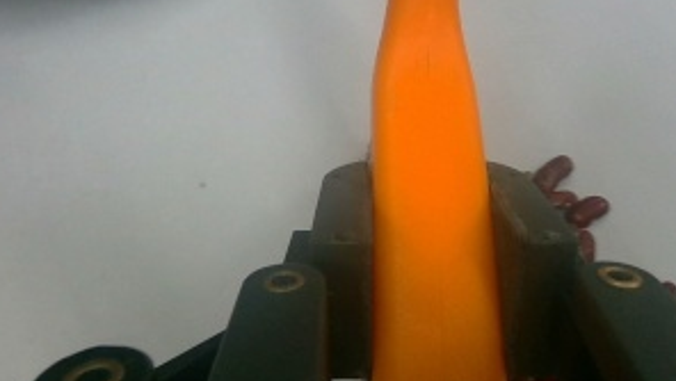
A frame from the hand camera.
Give me the range from the camera to the spot at (496,263). A rough figure will do. Say it as you would aloud.
Eight centimetres
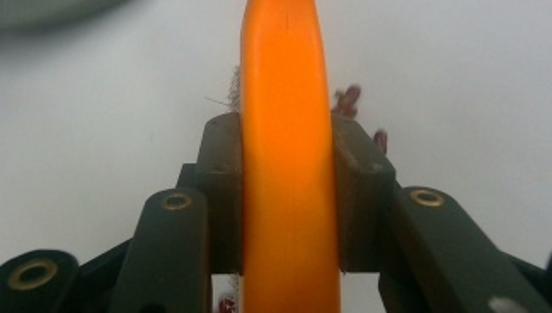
Give me the range from the camera to the spot at (496,239). A rough figure will do. Say it as you would aloud.
Nineteen centimetres
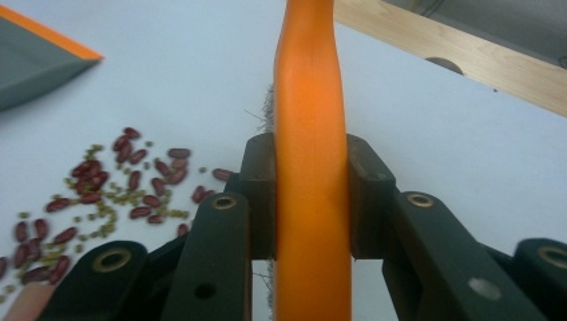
Give me the range from the camera to the spot at (47,155). A rough figure will do. Say it as you would aloud.
Twenty-three centimetres
